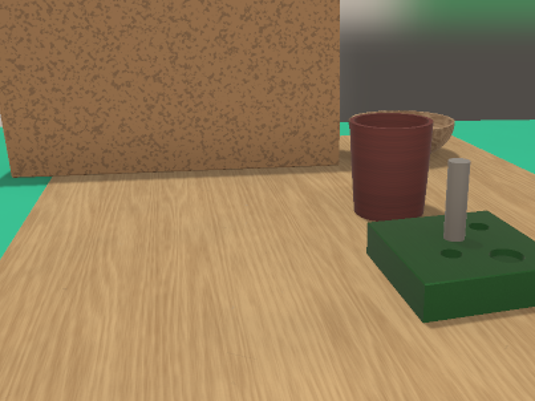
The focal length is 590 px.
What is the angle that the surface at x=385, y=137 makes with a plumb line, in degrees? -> 2
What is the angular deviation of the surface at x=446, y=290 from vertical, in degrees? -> 1
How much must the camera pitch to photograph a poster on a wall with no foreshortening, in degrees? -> 19
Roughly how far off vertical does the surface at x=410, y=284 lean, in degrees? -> 0
